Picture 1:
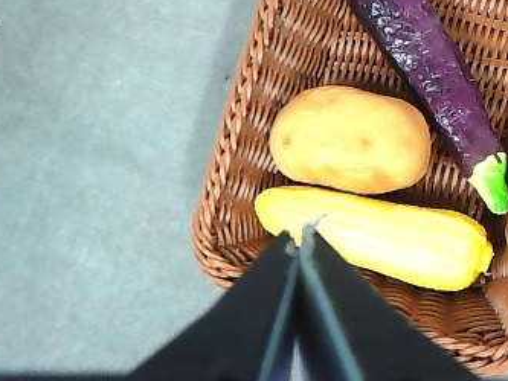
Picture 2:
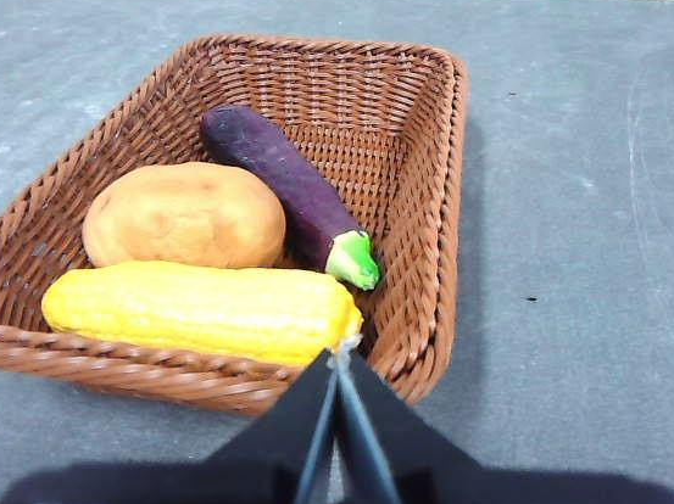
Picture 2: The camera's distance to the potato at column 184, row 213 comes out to 23.4 cm.
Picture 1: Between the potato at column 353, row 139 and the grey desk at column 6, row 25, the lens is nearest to the potato.
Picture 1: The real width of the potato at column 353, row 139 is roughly 5.5 cm.
